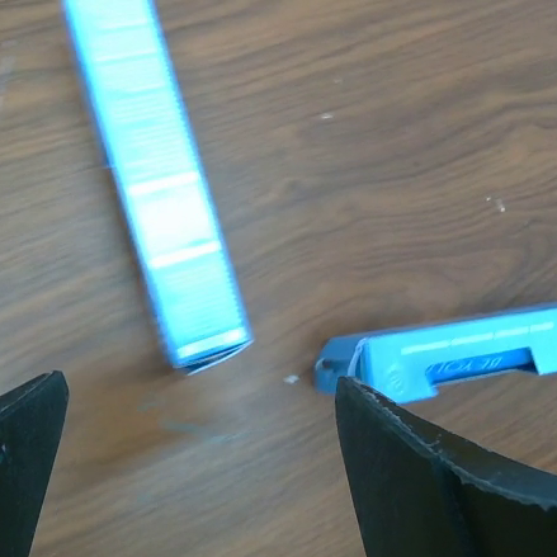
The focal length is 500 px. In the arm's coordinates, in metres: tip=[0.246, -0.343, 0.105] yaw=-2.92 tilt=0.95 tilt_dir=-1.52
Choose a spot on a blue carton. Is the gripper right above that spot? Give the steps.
Blue carton: at (118, 38)
Where the gripper would land: (162, 375)
Gap right in the picture ≈ -0.026 m
Gap up in the picture ≈ 0.137 m
Picture right, in the arm's axes = (cos(yaw), sin(yaw)) = (cos(-2.92), sin(-2.92)) = (-0.976, -0.220)
Picture up, in the arm's axes = (-sin(yaw), cos(yaw)) = (0.220, -0.976)
Move = gap right × picture right + gap up × picture up = -0.026 × (-0.976, -0.220) + 0.137 × (0.220, -0.976) = (0.056, -0.128) m
Target = tip + move = (0.246, -0.343) + (0.056, -0.128) = (0.302, -0.471) m
Distance to move = √(0.056² + (-0.128)²) = 0.140 m
Lined up (within 0.02 m)? 0.140 ≥ 0.02, so no
